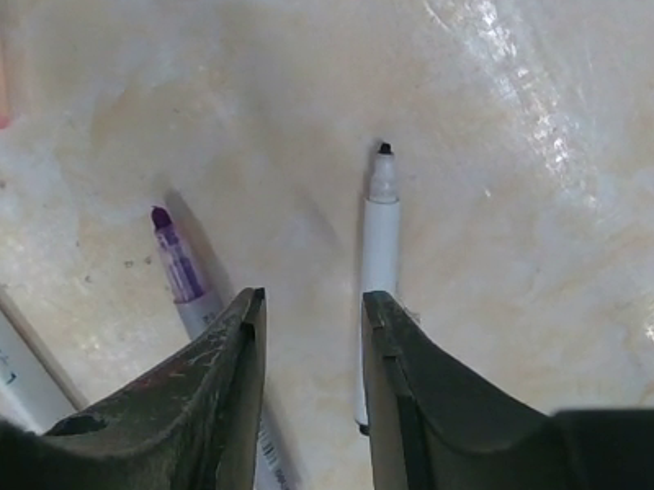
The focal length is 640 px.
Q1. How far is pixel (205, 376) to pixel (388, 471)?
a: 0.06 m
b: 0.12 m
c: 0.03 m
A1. c

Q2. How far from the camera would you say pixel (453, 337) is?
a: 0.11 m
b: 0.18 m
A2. b

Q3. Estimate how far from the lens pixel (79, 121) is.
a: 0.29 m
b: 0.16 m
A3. b

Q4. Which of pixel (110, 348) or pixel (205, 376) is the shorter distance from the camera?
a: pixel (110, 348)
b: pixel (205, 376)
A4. b

